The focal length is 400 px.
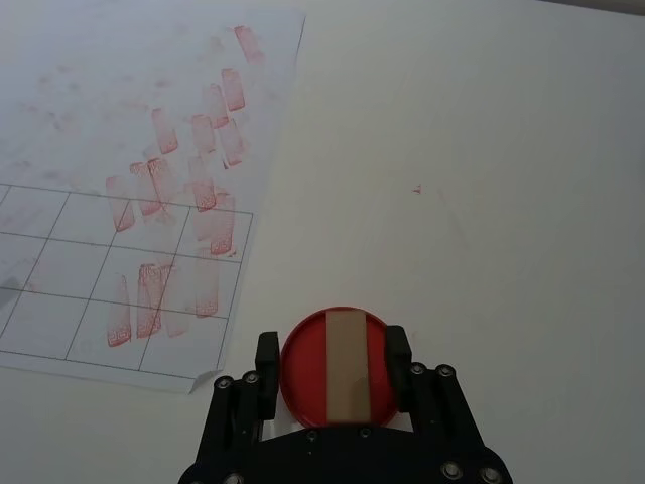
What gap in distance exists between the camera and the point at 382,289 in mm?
229

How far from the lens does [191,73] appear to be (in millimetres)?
290

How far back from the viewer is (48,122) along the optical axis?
0.273 m

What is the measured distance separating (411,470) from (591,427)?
15.1 centimetres

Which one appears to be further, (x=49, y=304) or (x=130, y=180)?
(x=130, y=180)

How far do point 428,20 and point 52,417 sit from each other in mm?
358

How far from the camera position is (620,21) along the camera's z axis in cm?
30.1

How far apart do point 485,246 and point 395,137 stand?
92 millimetres

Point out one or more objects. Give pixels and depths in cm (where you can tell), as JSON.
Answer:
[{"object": "stamp", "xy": [350, 366]}, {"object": "paper", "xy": [112, 202], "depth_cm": 25.0}]

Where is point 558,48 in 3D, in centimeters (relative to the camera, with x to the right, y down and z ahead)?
(17.5, -14.4, 29.2)

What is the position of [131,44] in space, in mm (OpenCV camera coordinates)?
(-147, -151, 301)

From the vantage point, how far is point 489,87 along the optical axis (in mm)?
280

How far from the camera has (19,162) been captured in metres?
0.262

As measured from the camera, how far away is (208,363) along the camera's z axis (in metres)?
0.211

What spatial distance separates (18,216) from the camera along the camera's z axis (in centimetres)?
24.7

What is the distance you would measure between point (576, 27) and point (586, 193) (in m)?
0.144

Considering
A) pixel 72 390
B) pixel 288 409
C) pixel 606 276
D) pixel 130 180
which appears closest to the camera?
pixel 288 409

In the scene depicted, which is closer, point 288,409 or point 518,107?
point 288,409
